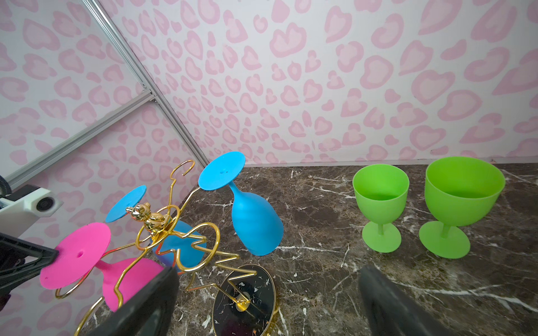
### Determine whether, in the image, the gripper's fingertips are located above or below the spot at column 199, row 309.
above

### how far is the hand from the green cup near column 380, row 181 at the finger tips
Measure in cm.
34.6

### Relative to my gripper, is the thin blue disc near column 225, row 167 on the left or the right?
left

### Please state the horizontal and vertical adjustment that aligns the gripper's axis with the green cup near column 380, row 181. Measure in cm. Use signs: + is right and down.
(22.0, 9.5)

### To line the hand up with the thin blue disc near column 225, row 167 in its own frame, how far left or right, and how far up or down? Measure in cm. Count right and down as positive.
(-6.0, 3.8)

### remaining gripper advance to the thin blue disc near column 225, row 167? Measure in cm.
19.3

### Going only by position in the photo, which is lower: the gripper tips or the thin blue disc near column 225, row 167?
the gripper tips

